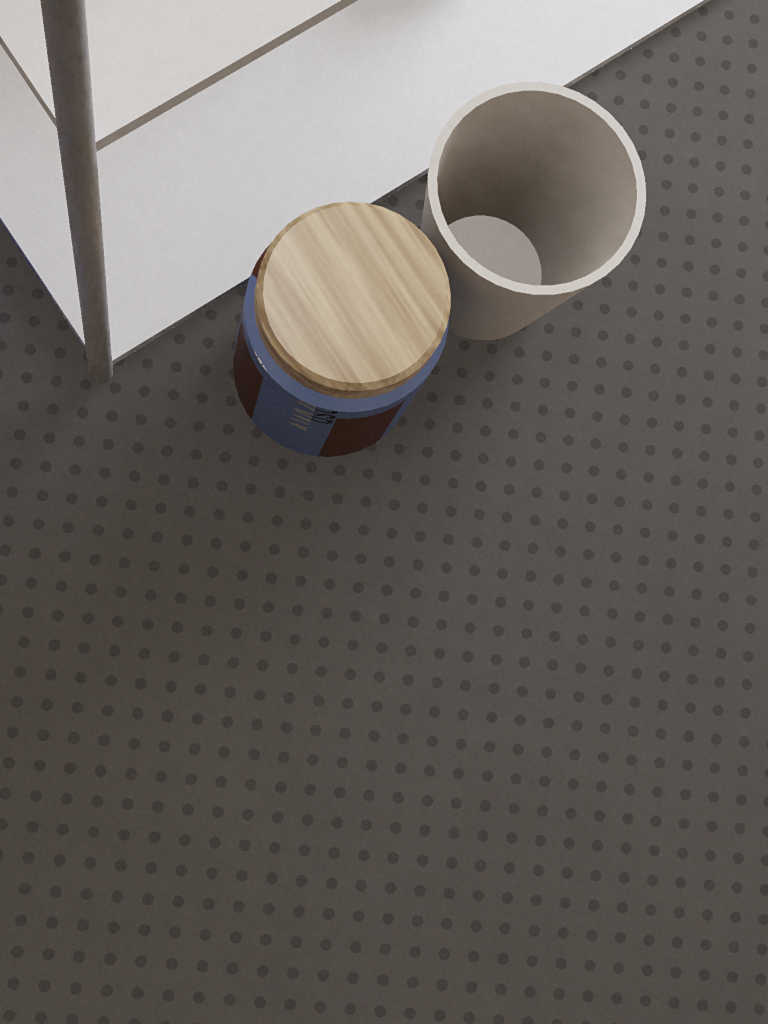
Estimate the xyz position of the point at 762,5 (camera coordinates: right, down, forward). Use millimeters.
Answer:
(149, -199, 684)

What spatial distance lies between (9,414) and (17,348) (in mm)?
24

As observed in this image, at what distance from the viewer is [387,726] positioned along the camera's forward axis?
61.7 cm

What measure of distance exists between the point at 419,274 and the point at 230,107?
14.1 centimetres

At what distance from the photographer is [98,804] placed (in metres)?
0.60

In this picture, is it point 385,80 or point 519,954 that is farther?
point 385,80

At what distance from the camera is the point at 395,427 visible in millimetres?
636

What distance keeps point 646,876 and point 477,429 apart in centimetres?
17.2

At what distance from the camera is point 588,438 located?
2.116 ft

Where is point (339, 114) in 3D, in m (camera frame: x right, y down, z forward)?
(-0.017, -0.148, 0.646)

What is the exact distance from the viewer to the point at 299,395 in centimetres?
55.1

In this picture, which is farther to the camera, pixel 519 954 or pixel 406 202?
pixel 406 202

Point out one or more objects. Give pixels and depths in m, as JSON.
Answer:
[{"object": "cup", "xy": [529, 203], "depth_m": 0.632}]

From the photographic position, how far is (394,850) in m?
0.61

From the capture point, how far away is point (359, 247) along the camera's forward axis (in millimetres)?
541

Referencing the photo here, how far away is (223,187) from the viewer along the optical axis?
635mm

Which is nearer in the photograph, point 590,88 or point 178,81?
point 178,81

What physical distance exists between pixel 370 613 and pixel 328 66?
0.672 feet
